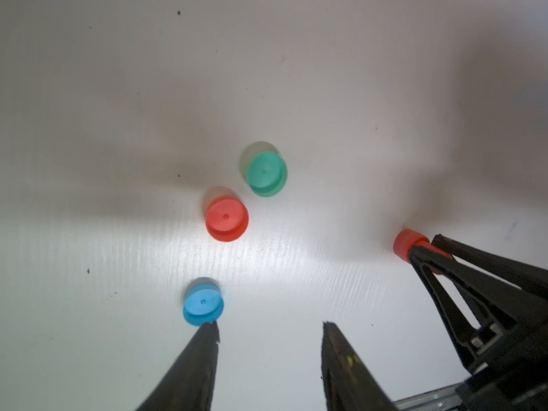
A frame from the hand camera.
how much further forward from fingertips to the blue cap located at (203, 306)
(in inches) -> 1.9 in.
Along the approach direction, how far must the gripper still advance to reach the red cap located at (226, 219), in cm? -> 6.2 cm from the fingertips.
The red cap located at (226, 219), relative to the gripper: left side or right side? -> Left.
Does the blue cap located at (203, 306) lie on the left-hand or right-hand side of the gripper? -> Left, as far as I can tell.
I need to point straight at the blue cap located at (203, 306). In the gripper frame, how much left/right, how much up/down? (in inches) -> Go 1.7 in left and 1.6 in down.
